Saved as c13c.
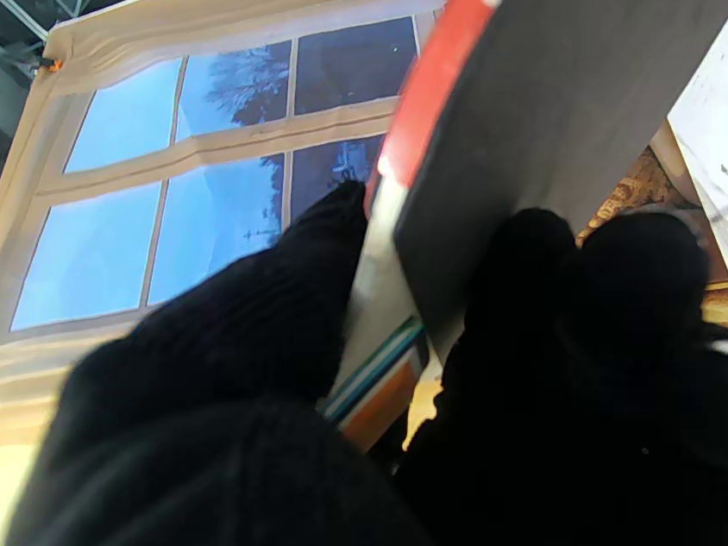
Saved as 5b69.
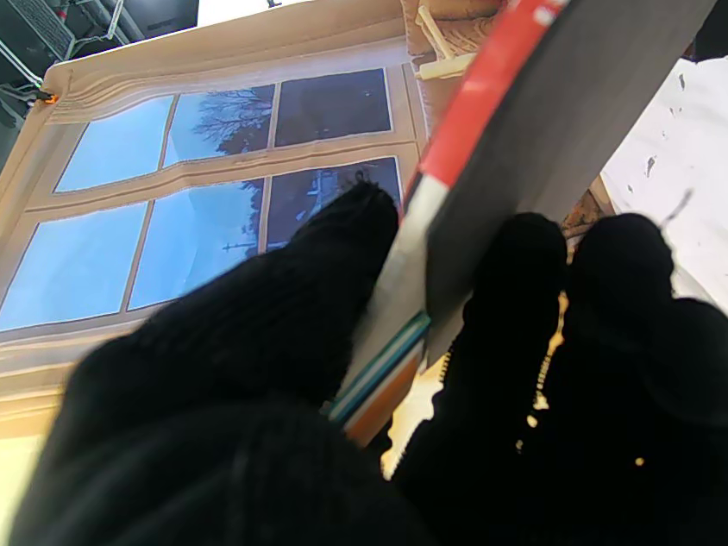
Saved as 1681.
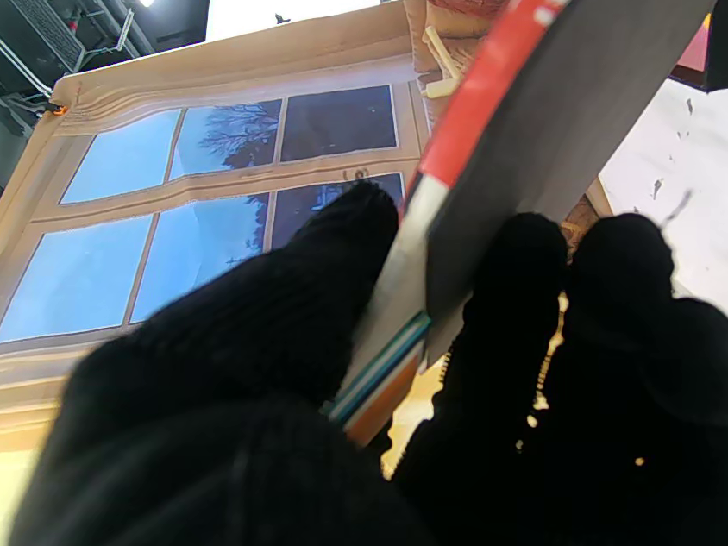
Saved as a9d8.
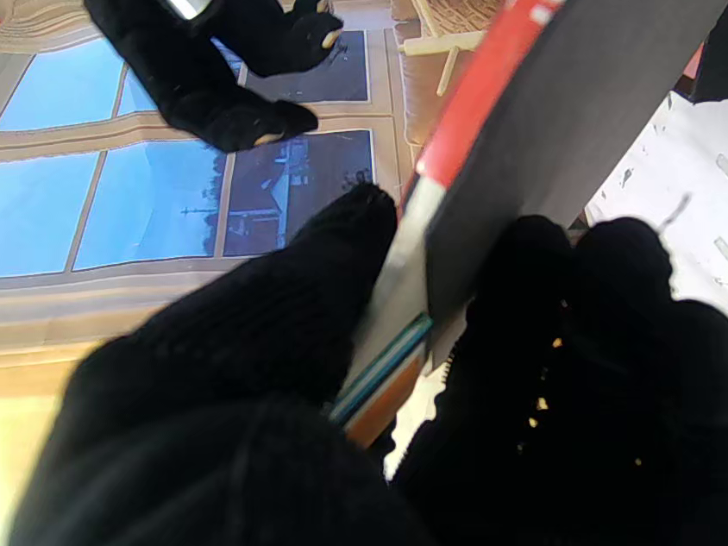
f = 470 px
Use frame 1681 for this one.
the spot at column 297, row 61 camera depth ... 1.11 m.
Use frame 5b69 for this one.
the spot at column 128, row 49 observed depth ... 1.11 m.
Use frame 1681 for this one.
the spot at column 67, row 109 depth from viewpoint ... 1.11 m.
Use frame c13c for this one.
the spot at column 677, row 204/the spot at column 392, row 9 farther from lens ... The spot at column 392, row 9.
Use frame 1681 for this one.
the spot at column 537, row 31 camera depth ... 0.07 m.
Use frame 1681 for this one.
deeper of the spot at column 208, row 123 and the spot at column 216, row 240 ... The spot at column 208, row 123.
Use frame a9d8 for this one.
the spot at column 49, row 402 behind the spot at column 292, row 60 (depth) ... 0.33 m.
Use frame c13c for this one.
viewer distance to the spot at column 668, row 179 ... 0.53 m.
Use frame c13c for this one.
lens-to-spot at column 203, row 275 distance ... 0.66 m.
